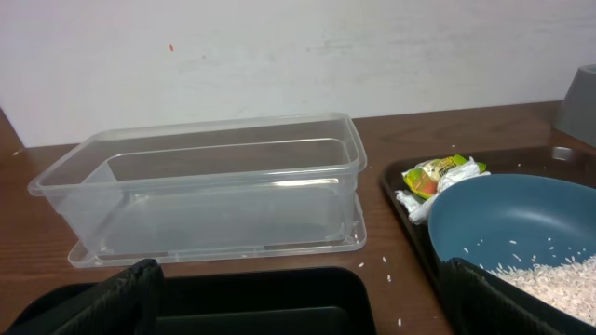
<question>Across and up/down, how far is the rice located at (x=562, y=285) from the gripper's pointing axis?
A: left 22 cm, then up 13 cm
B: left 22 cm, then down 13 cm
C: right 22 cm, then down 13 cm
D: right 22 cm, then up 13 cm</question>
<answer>C</answer>
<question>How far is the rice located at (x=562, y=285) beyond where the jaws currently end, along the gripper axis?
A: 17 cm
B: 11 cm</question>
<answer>B</answer>
